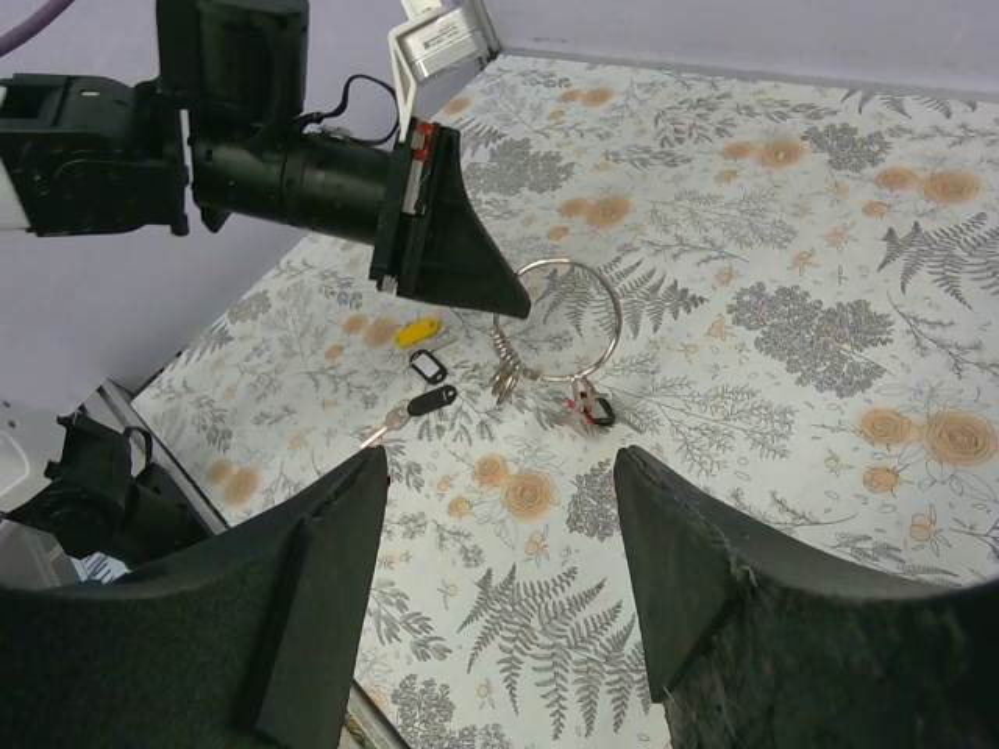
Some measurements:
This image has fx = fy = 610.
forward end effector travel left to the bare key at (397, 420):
248 millimeters
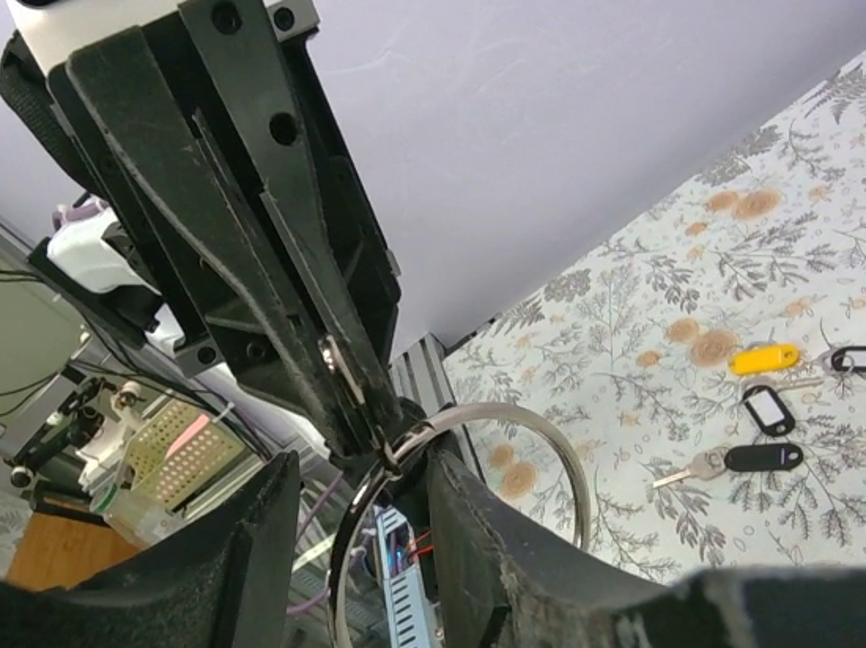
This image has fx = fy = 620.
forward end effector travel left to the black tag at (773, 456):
152 millimeters
